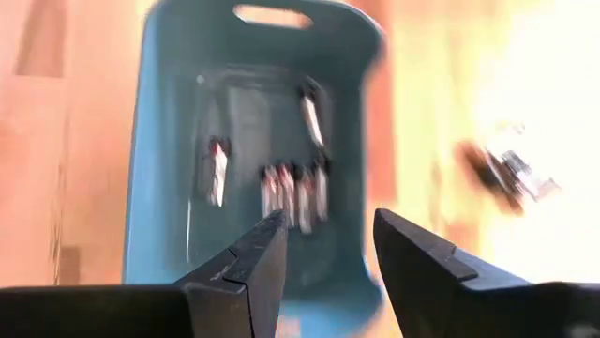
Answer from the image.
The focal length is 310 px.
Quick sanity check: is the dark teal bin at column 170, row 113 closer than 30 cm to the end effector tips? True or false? true
